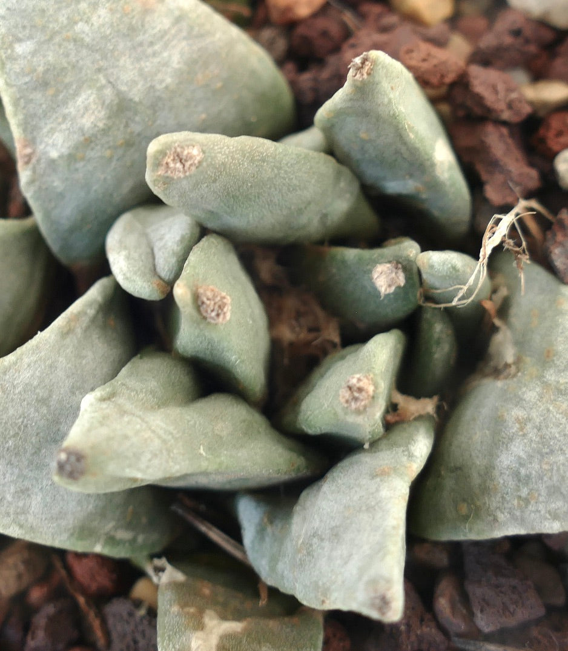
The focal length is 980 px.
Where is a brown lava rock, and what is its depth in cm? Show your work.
Position in the image: (495, 160)
Edge pixels: (460, 120), (527, 196)
Size in pixels = √((527 - 460)² + (196 - 120)²) = 101 px
Physical size ≈ 1.1 cm
Depth = focal length × physical size / size in pixels = 980 × 1.1 / 101 = 10.7 cm
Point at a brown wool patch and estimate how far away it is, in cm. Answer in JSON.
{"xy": [181, 160], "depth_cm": 8.8}
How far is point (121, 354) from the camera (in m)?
0.101
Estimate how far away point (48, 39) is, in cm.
9.8
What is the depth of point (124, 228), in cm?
10.2
